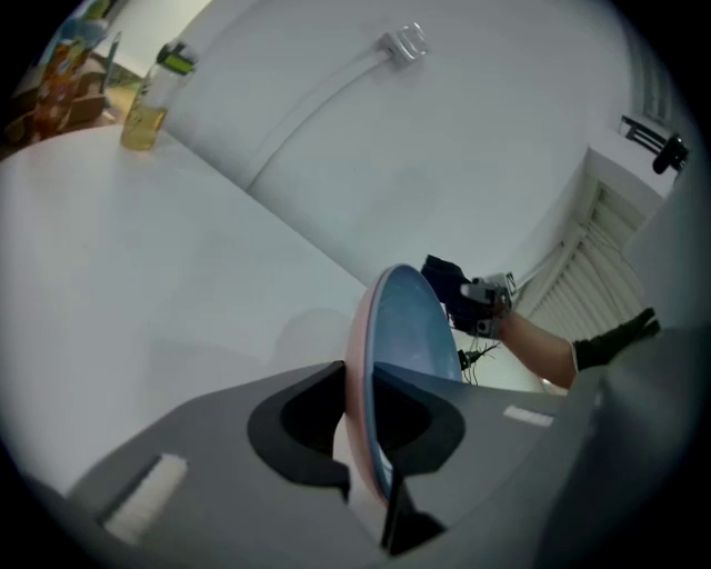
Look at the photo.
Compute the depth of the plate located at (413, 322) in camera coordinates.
0.172m
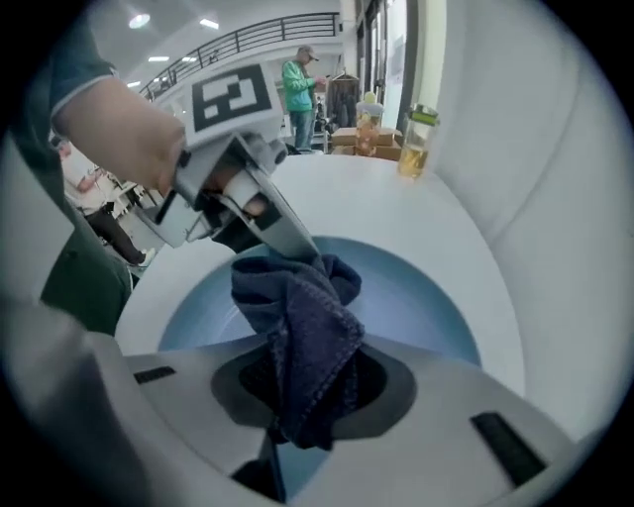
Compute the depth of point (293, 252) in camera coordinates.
0.123m
